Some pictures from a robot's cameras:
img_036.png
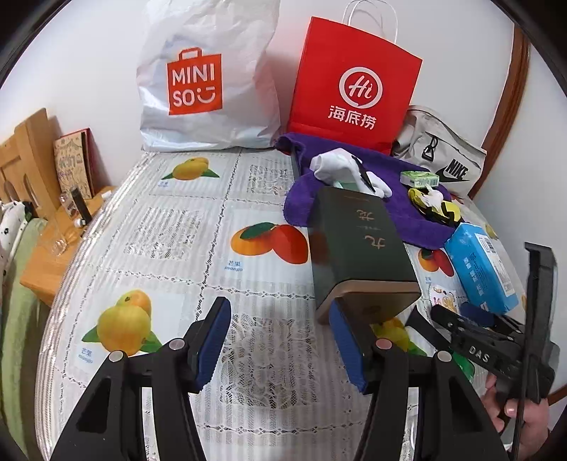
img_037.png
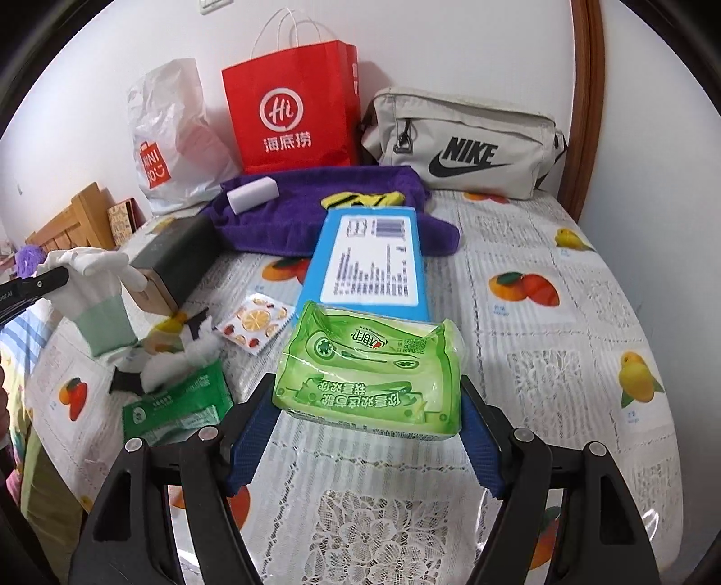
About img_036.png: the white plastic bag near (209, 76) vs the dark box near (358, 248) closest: dark box
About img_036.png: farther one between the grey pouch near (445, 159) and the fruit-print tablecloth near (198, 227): grey pouch
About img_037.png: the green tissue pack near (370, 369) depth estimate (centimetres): 10.5
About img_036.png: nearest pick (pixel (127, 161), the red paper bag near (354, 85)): red paper bag near (354, 85)
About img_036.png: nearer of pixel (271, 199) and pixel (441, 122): pixel (271, 199)
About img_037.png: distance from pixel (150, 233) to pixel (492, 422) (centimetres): 62.7
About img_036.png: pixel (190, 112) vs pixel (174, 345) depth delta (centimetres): 18.5
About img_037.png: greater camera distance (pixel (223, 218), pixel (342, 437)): pixel (223, 218)
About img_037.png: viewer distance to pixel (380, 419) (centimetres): 9.4
